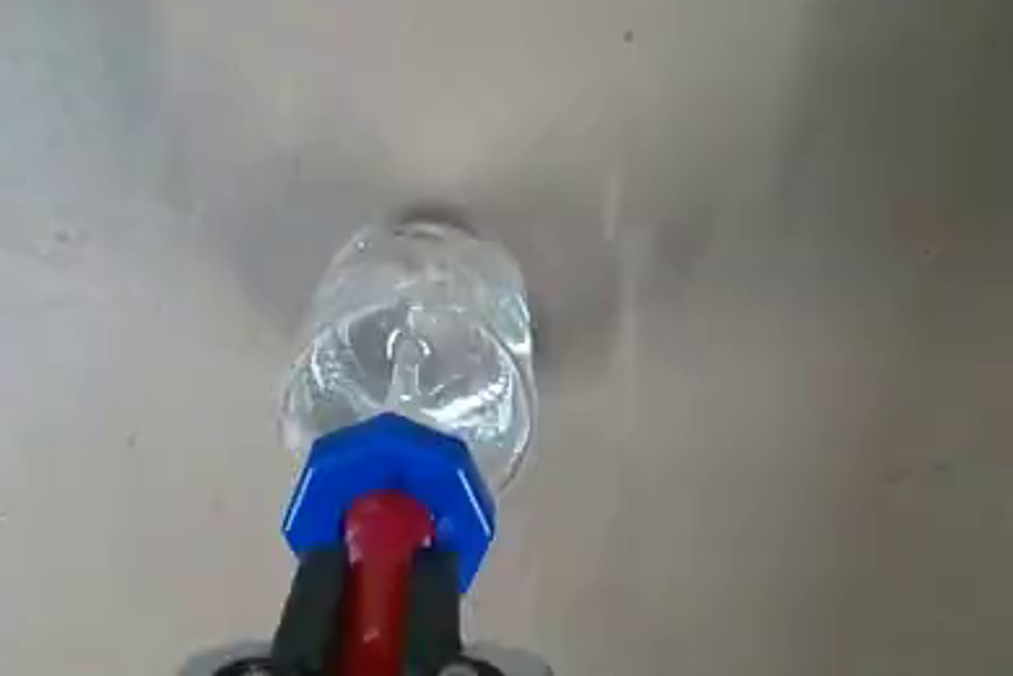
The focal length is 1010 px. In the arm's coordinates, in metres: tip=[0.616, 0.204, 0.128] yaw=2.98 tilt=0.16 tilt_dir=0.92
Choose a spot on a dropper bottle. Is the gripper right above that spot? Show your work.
Dropper bottle: pixel (403, 373)
Going straight down, the gripper lands at: (442, 332)
Error right in the picture: about -0.002 m
Error up in the picture: about 0.018 m, after correcting for the viewing angle (in raw pixels, the point is below the landing spot)
Picture right, in the arm's axes = (cos(yaw), sin(yaw)) = (cos(2.98), sin(2.98)) = (-0.987, 0.161)
Picture up, in the arm's axes = (-sin(yaw), cos(yaw)) = (-0.161, -0.987)
Move = error right * picture right + error up * picture up = -0.002 * (-0.987, 0.161) + 0.018 * (-0.161, -0.987) = (-0.001, -0.018) m
Target = tip + move = (0.616, 0.204) + (-0.001, -0.018) = (0.615, 0.186) m
Distance to move = sqrt((-0.001)^2 + (-0.018)^2) = 0.018 m
Lined up (within 0.02 m)? 0.018 < 0.02, so yes
